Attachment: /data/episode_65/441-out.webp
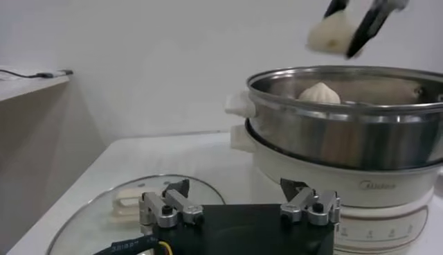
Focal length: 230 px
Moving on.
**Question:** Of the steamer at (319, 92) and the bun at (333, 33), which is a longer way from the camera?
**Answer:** the steamer

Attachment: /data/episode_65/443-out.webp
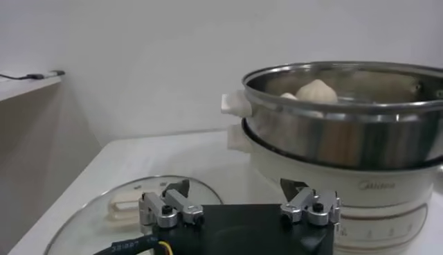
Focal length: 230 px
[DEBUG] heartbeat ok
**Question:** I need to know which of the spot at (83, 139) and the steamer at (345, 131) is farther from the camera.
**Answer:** the spot at (83, 139)

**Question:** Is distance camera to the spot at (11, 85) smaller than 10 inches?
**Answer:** no

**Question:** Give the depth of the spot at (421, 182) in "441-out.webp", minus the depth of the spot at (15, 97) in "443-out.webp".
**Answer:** -16.0 inches

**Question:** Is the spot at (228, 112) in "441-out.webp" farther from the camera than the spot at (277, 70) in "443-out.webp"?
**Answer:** no

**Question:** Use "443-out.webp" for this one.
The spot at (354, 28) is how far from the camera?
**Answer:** 24.9 inches

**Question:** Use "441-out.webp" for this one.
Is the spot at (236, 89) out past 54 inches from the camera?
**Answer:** no

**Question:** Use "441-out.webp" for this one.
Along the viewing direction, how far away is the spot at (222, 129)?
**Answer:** 29.3 inches

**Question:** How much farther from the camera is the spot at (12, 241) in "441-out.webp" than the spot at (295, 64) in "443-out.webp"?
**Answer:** 17.2 inches

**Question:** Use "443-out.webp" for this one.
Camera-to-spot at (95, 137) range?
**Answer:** 28.8 inches

